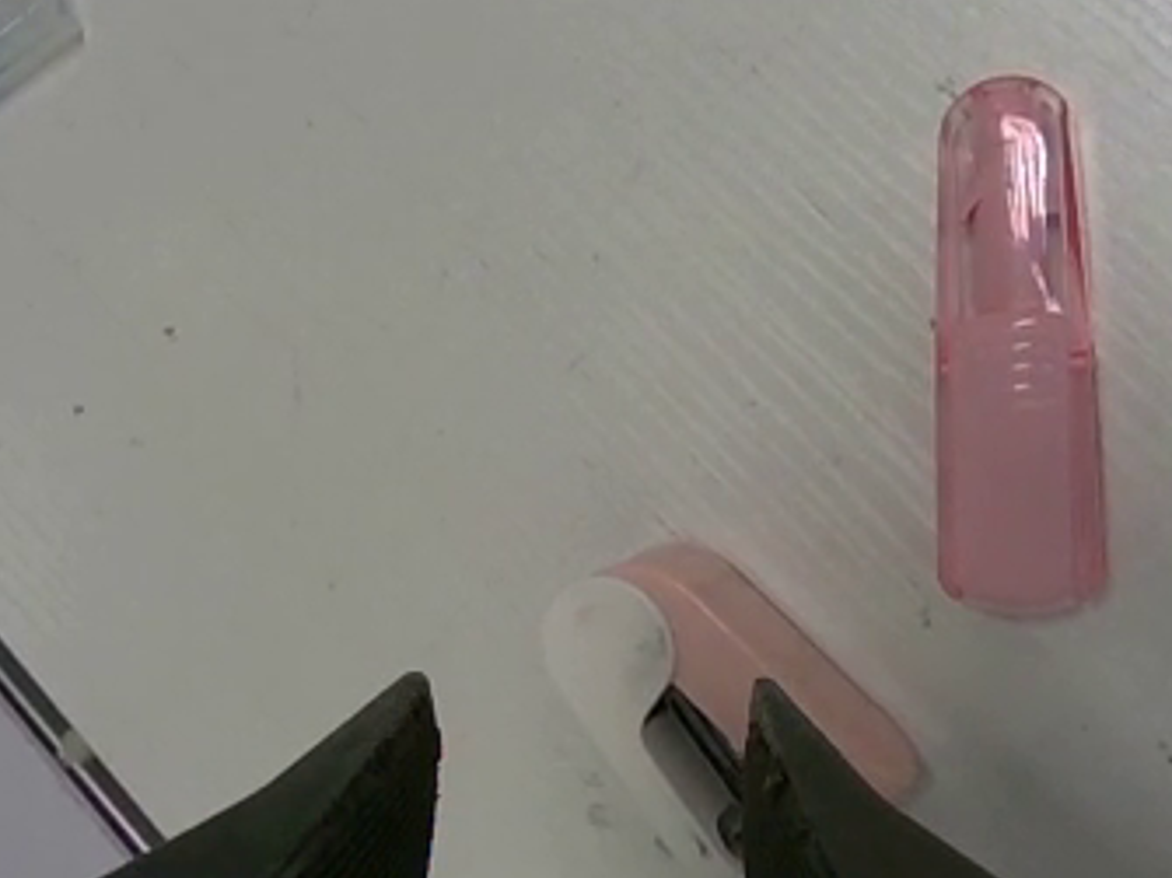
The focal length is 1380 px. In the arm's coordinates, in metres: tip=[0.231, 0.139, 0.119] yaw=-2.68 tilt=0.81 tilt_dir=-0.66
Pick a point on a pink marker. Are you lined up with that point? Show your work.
Pink marker: pixel (1019, 414)
Spot straight below the gripper: (860, 550)
Error right in the picture ≈ 0.029 m
Error up in the picture ≈ 0.026 m
Picture right, in the arm's axes = (cos(yaw), sin(yaw)) = (cos(-2.68), sin(-2.68)) = (-0.895, -0.445)
Picture up, in the arm's axes = (-sin(yaw), cos(yaw)) = (0.445, -0.895)
Move = error right × picture right + error up × picture up = 0.029 × (-0.895, -0.445) + 0.026 × (0.445, -0.895) = (-0.014, -0.036) m
New position = tip + move = (0.231, 0.139) + (-0.014, -0.036) = (0.217, 0.103) m
Length of the move = √((-0.014)² + (-0.036)²) = 0.039 m
Lined up (within 0.02 m)? 0.039 ≥ 0.02, so no
